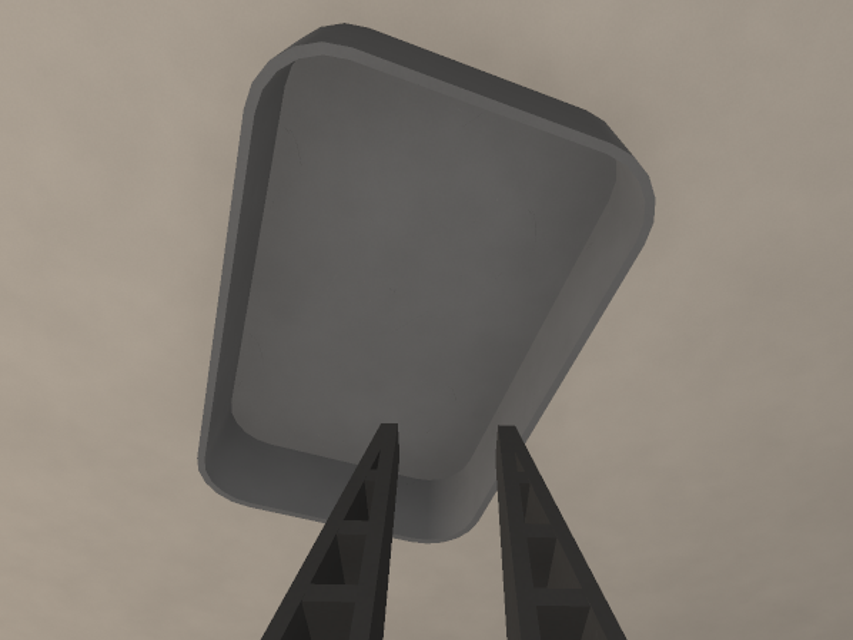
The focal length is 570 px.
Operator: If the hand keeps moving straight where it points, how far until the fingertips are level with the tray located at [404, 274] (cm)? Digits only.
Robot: 12.0
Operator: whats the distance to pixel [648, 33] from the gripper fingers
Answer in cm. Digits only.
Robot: 15.9
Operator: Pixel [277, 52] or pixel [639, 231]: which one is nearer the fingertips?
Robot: pixel [639, 231]
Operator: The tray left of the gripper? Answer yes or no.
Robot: yes
